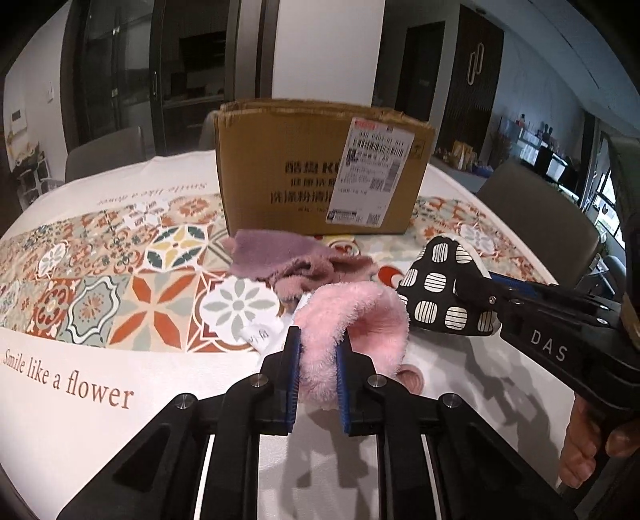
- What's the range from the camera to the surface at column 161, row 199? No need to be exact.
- 353 mm
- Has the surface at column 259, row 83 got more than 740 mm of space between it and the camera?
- yes
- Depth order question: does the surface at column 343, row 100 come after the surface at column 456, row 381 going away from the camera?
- yes
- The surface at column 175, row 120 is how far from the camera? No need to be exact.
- 2391 mm
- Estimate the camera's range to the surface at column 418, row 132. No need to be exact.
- 214 mm
